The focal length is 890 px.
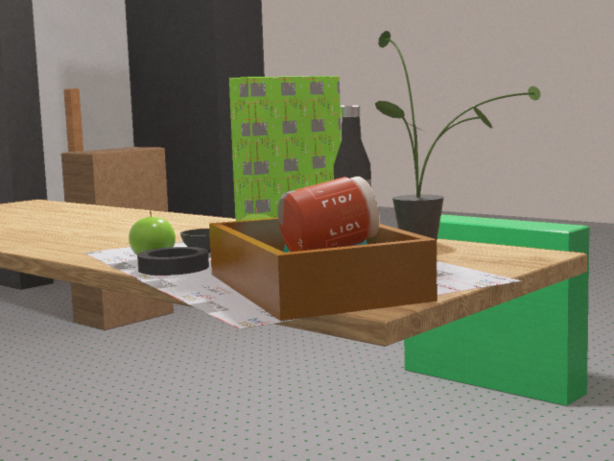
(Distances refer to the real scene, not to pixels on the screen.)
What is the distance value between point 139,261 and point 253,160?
267 mm

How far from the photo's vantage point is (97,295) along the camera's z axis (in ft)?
11.251

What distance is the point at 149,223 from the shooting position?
1.391 m

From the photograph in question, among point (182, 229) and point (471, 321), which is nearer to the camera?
point (182, 229)

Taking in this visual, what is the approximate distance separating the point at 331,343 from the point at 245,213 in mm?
1729

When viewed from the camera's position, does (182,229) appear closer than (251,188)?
No

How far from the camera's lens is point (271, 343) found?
3175 millimetres

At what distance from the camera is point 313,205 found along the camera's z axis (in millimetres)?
1098

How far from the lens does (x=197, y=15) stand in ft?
12.955

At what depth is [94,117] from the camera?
6171 mm

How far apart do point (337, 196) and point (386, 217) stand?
521.5 centimetres

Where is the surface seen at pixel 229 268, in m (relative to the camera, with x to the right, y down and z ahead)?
(-0.103, 0.050, 1.187)

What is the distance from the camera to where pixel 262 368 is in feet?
9.468

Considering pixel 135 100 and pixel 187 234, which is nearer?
pixel 187 234

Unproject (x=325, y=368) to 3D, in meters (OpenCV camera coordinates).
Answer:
(0.060, 0.441, 2.863)

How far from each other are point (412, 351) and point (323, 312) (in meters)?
1.807

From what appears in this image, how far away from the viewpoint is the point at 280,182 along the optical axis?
1496 millimetres
